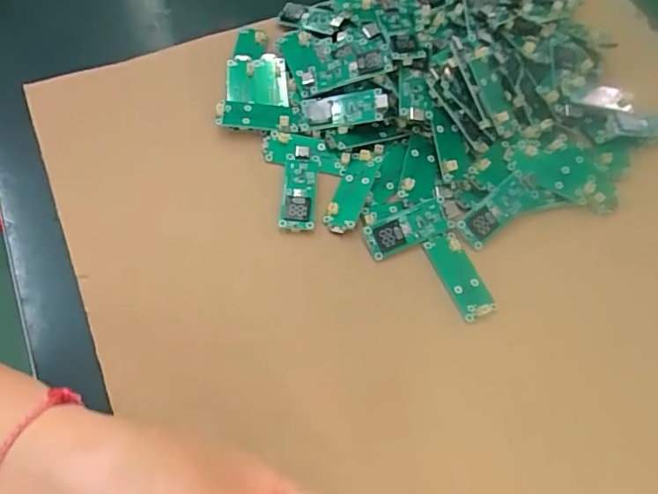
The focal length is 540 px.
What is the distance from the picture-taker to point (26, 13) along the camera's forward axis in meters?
0.364

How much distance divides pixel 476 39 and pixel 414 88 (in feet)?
0.171

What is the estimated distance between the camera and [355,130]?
0.306m

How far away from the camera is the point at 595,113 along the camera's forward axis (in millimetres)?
319

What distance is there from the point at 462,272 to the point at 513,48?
14.3cm

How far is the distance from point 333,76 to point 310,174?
58mm

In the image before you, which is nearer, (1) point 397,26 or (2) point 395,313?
(2) point 395,313

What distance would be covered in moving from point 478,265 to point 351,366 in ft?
0.282

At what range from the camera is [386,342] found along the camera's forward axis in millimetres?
276

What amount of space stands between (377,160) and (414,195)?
0.097 feet

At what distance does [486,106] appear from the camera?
291mm

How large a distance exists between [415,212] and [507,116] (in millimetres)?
77

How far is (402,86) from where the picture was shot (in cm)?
29.7

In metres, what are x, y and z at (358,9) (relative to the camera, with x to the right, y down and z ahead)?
(0.018, -0.148, 0.334)

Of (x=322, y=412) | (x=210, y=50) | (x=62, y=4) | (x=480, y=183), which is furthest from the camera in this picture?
(x=62, y=4)

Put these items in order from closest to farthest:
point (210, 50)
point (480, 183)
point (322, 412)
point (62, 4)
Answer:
point (322, 412)
point (480, 183)
point (210, 50)
point (62, 4)

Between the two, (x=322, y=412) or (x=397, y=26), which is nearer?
(x=322, y=412)

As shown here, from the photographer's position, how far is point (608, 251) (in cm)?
29.9

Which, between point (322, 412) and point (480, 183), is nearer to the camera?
point (322, 412)

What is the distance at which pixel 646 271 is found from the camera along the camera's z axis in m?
0.303

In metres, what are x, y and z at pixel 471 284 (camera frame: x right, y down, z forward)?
(0.074, 0.020, 0.279)

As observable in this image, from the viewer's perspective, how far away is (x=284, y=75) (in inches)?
12.65

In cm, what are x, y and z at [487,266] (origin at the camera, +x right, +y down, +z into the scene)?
(8.5, 1.1, 28.6)
